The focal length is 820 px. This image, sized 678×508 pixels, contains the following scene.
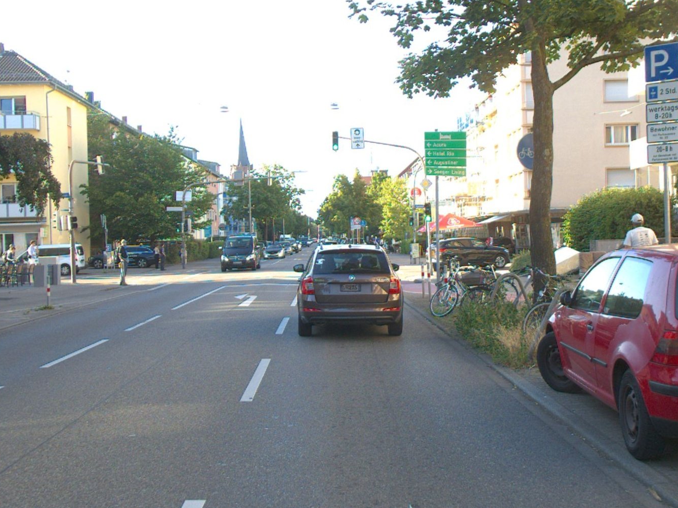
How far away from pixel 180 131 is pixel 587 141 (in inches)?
1171

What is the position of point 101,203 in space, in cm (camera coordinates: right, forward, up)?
(-1747, 6023, 356)

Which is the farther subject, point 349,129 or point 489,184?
point 489,184

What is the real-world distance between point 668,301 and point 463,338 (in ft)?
21.3

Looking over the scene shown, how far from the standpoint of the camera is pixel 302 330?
1306cm

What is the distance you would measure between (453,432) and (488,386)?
7.48 ft

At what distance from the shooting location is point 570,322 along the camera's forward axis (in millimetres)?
7627

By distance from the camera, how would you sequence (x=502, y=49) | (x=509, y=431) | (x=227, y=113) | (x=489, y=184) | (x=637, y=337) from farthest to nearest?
(x=489, y=184), (x=227, y=113), (x=502, y=49), (x=509, y=431), (x=637, y=337)

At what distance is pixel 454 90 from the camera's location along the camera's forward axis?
1374 centimetres

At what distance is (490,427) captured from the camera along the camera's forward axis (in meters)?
6.78

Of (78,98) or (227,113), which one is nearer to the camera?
(227,113)

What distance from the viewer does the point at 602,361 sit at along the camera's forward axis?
21.5 feet

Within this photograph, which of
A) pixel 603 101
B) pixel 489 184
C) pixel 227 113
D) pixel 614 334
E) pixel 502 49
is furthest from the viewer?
pixel 489 184

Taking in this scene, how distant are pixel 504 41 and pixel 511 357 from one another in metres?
5.09

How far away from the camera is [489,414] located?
7.34 m

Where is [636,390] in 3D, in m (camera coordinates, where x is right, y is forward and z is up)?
(2.10, 5.77, -0.92)

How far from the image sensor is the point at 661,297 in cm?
550

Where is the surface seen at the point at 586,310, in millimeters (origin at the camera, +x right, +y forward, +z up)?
(2182, 7185, -476)

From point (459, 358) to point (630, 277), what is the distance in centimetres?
464

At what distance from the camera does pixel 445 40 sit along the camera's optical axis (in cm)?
1191

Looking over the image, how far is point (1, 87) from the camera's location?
54.7 m

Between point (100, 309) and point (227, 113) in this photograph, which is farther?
point (227, 113)

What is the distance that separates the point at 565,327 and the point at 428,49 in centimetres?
544
